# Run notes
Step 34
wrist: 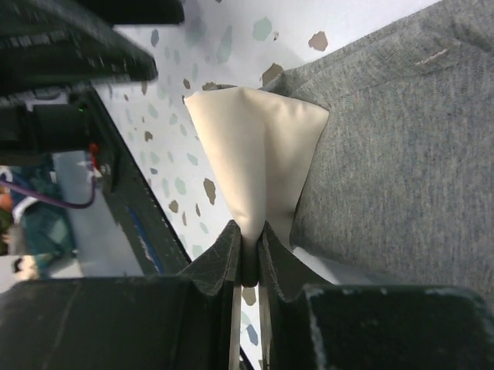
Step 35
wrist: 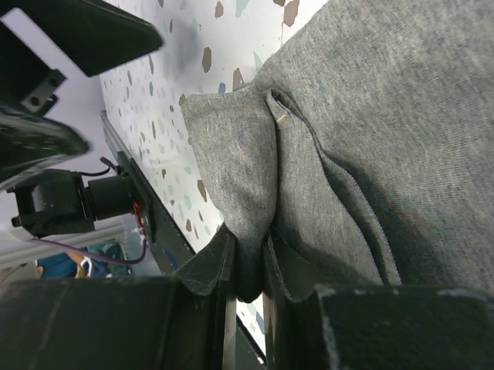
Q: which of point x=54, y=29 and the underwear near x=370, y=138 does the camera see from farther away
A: point x=54, y=29
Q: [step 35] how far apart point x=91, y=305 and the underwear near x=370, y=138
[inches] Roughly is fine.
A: 3 inches
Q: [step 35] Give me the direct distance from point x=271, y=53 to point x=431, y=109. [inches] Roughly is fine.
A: 3 inches
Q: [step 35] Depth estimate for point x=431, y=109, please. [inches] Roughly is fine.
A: 3 inches
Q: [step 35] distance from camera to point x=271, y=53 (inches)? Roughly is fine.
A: 5 inches
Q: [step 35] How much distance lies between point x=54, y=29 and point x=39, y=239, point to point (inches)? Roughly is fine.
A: 13 inches
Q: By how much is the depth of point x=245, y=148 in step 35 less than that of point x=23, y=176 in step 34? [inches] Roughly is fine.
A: 24 inches
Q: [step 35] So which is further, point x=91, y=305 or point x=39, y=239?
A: point x=39, y=239
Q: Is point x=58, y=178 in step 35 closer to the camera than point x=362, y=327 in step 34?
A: no
